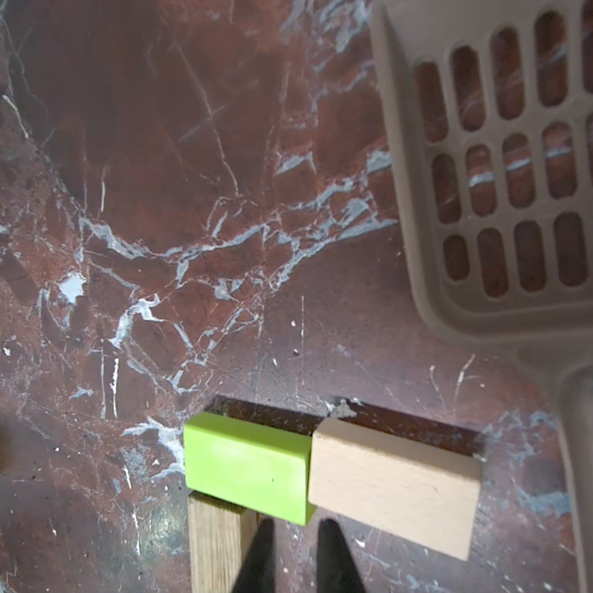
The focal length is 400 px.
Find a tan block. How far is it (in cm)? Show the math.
Position in the image: (394, 483)
Edges: (310, 464), (474, 510)
Size in pixels = sqrt((474 - 310)**2 + (510 - 464)**2) = 170 px
Actual size ~ 5.9 cm
Depth = focal length * actual size / size in pixels = 400 * 5.9 / 170 = 13.9 cm
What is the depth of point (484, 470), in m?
0.146
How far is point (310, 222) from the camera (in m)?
0.158
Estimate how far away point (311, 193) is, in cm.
15.6
